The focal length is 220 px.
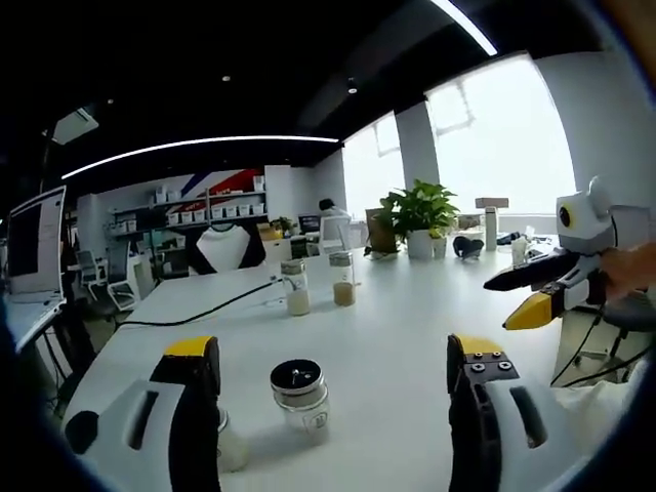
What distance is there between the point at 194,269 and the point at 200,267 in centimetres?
3.7

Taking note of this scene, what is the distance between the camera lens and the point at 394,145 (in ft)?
10.02

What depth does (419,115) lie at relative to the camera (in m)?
2.41

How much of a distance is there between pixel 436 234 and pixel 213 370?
95.0 cm

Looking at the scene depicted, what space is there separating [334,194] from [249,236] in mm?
3794

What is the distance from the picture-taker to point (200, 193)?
14.223ft

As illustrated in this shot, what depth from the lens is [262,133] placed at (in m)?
3.66

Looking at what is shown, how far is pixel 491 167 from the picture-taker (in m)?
1.79

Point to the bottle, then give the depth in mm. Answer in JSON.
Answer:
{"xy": [300, 396], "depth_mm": 127}

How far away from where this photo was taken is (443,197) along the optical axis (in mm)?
877

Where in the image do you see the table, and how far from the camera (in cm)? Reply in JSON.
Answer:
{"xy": [390, 318], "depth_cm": 40.5}

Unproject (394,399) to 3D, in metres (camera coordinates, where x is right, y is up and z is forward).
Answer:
(0.067, -0.177, 0.191)

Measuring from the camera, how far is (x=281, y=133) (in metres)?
3.79

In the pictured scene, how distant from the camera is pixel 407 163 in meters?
2.81

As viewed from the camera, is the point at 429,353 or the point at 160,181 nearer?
the point at 429,353

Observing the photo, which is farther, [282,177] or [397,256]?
[282,177]

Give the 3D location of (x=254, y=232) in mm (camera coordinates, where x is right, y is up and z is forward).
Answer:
(-469, 67, 1198)

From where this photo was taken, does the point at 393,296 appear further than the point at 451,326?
Yes

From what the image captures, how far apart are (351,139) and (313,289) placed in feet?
13.26
